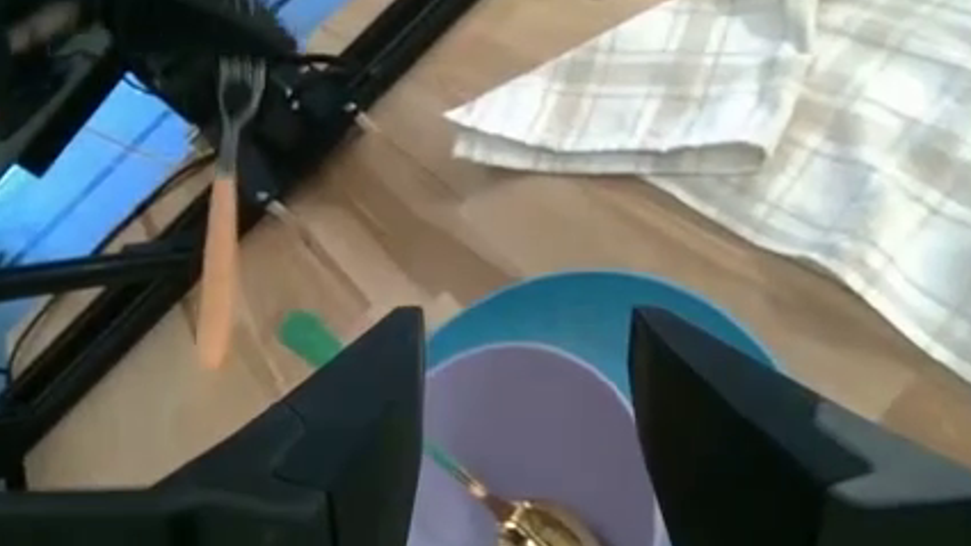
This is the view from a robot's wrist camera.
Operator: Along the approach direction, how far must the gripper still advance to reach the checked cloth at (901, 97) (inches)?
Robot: 12.0 inches
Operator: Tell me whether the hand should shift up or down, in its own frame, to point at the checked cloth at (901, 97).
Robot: Down
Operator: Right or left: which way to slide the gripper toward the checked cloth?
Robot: Right
